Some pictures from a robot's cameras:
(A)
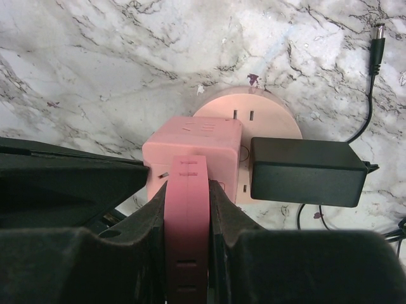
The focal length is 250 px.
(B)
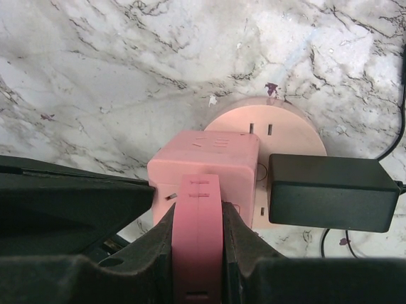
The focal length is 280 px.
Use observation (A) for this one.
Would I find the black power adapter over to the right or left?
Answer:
right
